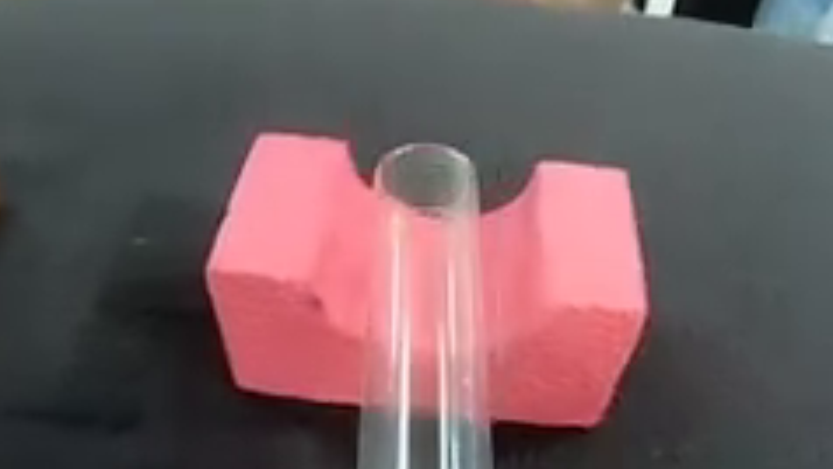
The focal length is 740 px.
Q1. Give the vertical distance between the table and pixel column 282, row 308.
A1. Its height is 0.031 m.

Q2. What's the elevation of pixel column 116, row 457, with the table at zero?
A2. It's 0.000 m up.

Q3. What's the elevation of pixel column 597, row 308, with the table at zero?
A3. It's 0.039 m up.

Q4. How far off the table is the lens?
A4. It's 0.136 m up.

